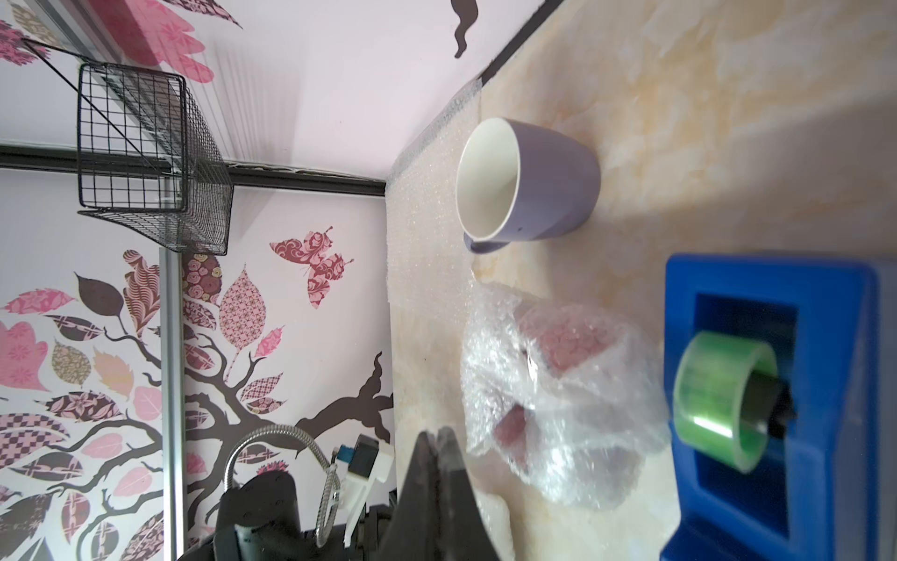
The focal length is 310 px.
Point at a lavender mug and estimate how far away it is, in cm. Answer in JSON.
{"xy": [528, 185], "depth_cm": 20.8}
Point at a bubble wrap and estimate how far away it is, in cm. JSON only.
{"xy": [562, 375], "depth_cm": 16.4}
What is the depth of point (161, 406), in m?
0.613
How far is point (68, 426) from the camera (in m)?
0.557
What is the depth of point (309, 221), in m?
0.762
